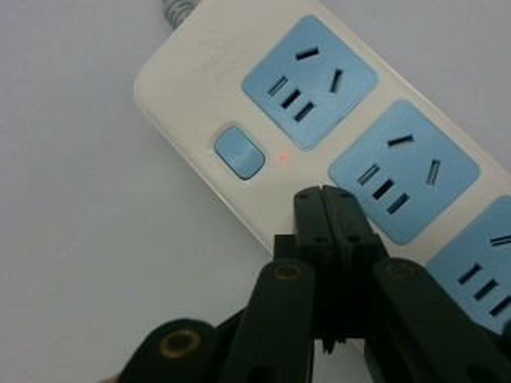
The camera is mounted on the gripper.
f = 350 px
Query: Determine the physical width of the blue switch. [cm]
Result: 1.1 cm
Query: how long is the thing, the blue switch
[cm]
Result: 1.9 cm
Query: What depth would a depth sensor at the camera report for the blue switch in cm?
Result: 11.8 cm
